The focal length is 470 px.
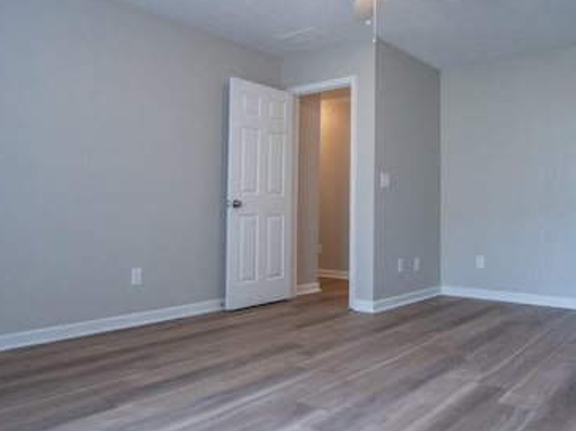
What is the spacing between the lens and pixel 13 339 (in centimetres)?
328

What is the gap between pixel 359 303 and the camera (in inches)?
166

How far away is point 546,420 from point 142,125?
3.35 meters

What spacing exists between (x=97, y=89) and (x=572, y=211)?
4.16 meters

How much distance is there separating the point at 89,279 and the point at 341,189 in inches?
147

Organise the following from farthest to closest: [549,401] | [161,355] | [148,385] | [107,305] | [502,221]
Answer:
[502,221]
[107,305]
[161,355]
[148,385]
[549,401]

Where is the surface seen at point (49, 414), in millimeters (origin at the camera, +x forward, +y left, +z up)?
(2217, 980, -833)

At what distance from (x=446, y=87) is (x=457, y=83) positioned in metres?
0.14

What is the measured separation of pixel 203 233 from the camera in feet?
14.0

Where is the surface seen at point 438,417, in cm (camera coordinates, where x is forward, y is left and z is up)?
(195, -64, -85)

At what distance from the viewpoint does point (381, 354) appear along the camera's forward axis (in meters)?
2.86

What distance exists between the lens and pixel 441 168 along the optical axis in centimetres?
501

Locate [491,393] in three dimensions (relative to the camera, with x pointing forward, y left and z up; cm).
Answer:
(217, -98, -86)

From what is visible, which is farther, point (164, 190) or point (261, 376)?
point (164, 190)

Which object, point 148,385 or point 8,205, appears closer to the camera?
point 148,385

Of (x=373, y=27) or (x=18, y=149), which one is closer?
(x=18, y=149)

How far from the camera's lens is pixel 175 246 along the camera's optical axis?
13.4 ft

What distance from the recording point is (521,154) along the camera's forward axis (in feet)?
14.4

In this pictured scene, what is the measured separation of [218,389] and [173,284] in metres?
1.78

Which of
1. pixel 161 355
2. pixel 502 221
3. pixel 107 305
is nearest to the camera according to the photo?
pixel 161 355

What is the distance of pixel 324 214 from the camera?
6700 millimetres

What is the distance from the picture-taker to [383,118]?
4.26 metres

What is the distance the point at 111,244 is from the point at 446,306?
291cm
